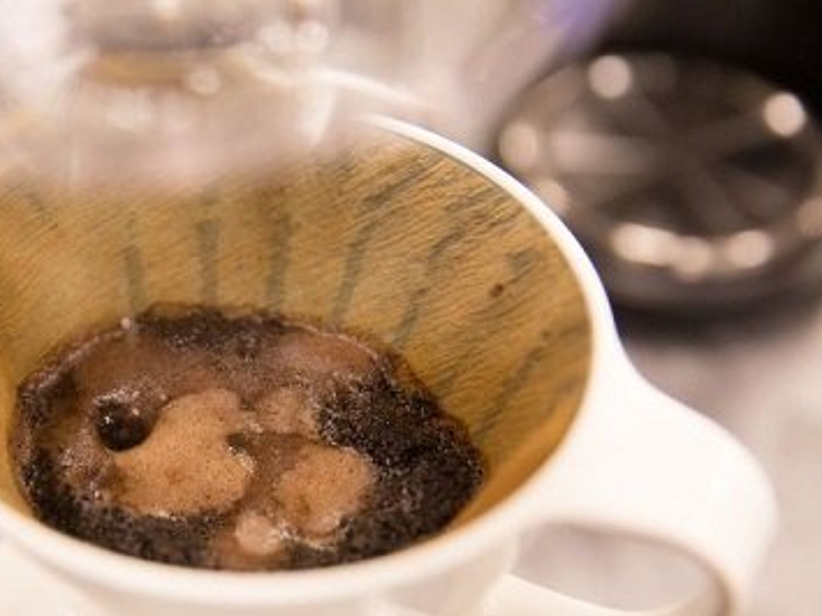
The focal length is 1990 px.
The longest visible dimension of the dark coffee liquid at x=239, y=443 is 0.077 m.
